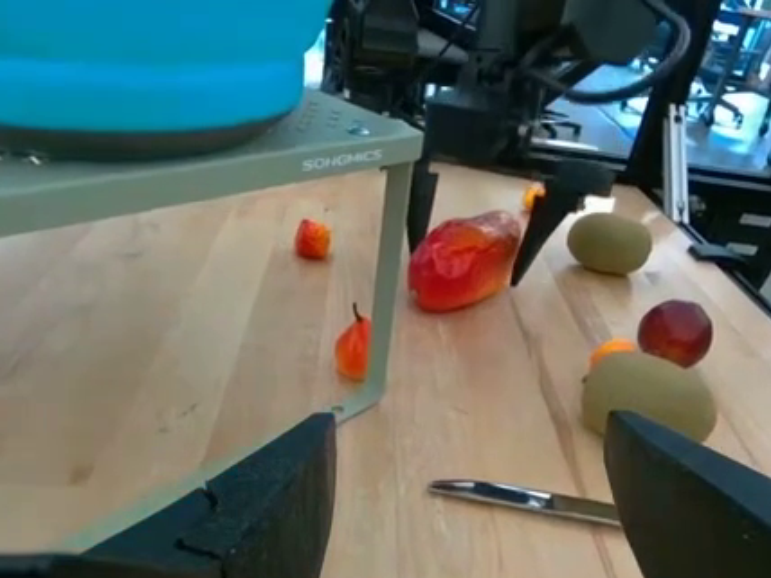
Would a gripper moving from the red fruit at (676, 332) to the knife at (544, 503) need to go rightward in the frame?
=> no
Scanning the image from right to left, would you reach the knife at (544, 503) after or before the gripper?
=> before
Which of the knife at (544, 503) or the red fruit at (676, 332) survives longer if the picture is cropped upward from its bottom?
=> the red fruit
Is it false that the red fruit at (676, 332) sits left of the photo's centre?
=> yes
